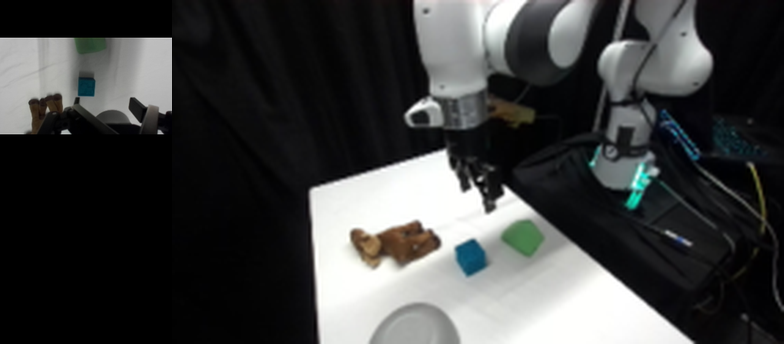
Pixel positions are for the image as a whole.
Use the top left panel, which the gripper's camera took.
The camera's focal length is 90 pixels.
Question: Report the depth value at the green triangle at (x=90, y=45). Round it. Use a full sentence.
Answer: Measured from the camera, the green triangle at (x=90, y=45) is 29 cm away.

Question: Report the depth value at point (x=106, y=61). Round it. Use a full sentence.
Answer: Measured from the camera, point (x=106, y=61) is 34 cm away.

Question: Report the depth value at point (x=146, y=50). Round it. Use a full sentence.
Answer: Measured from the camera, point (x=146, y=50) is 34 cm away.

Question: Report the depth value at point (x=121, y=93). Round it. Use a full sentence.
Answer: Measured from the camera, point (x=121, y=93) is 37 cm away.

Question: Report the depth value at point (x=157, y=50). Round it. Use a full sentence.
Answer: Measured from the camera, point (x=157, y=50) is 34 cm away.

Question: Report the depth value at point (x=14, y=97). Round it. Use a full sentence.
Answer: Measured from the camera, point (x=14, y=97) is 35 cm away.

